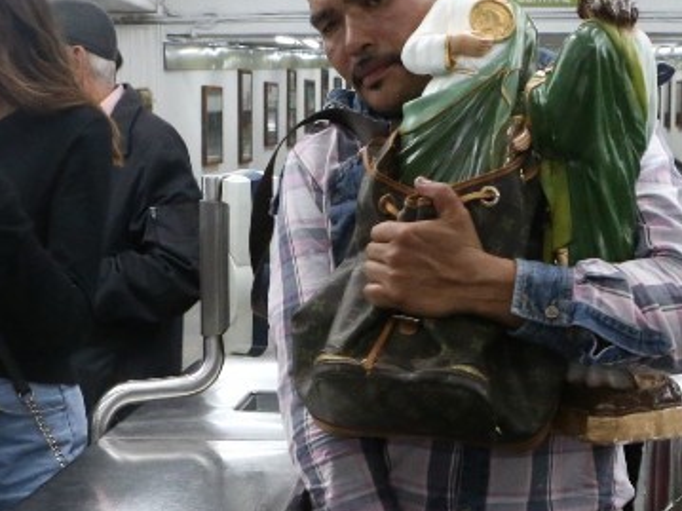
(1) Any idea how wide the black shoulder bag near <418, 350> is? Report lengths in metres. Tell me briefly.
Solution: 0.27 m
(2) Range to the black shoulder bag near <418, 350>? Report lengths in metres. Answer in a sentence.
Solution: I'd say 2.47 m.
